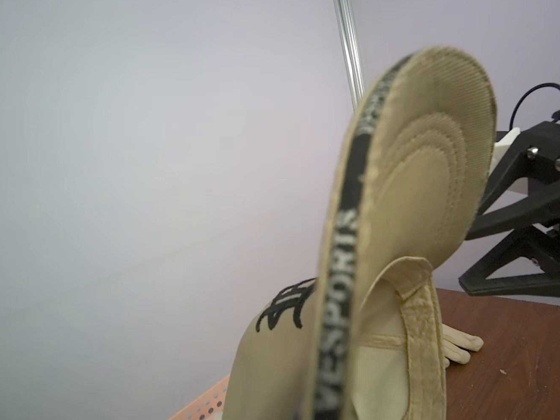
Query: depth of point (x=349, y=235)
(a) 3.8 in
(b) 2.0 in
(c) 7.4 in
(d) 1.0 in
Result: (b) 2.0 in
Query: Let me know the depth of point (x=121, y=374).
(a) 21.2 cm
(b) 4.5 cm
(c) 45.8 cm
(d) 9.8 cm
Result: (c) 45.8 cm
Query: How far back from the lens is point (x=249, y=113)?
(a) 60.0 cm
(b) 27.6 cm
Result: (a) 60.0 cm
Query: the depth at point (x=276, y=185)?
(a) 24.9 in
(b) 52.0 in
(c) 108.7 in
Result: (a) 24.9 in
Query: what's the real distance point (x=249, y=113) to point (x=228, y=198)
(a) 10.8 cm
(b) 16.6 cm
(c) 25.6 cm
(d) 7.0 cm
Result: (b) 16.6 cm
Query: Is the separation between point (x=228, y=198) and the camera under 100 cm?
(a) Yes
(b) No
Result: (a) Yes
